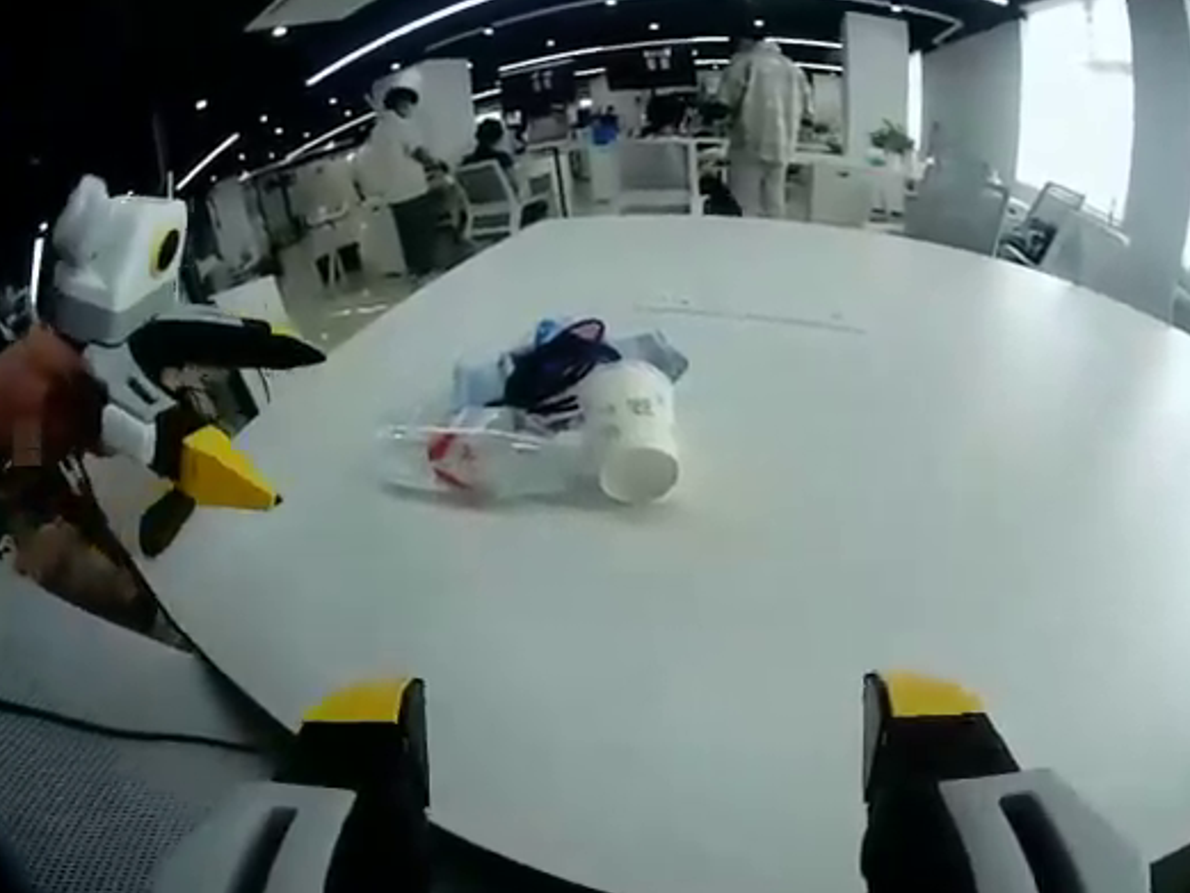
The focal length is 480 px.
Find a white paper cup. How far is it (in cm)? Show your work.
Position in the image: (624, 396)
Edges: (622, 361), (635, 502)
Span in pixels = sqrt((635 - 622)**2 + (502 - 361)**2) = 142 px
True span ~ 10.2 cm
Distance = focal length * true span / span in pixels = 480 * 10.2 / 142 = 34.5 cm
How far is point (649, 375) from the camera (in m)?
0.343
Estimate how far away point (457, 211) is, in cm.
292.4
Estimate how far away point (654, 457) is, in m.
0.306
